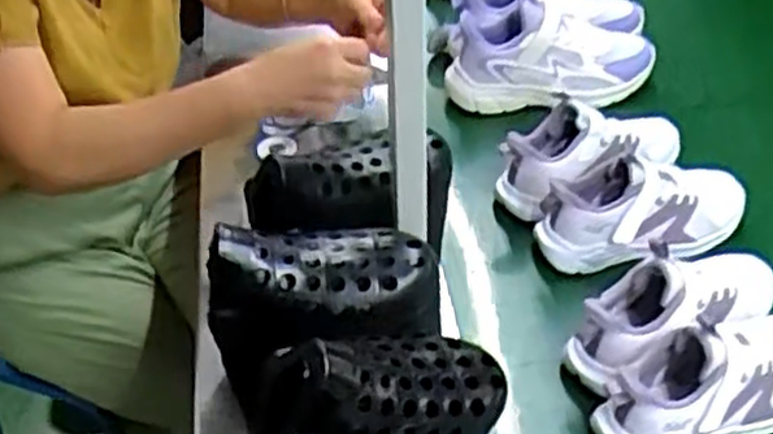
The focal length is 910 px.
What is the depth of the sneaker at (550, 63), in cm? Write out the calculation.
Opposite edges: (445, 70), (656, 56)
Actual size across the line of sight ≈ 25.2 cm
Size in the image = √((656 - 445)² + (70 - 56)²) = 211 px
Distance = focal length × actual size / size in the image = 910 × 25.2 / 211 = 108.7 cm
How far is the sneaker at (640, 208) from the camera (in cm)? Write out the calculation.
Opposite edges: (533, 229), (746, 193)
Actual size across the line of sight ≈ 20.8 cm
Size in the image = √((746 - 533)² + (229 - 193)²) = 216 px
Distance = focal length × actual size / size in the image = 910 × 20.8 / 216 = 87.6 cm
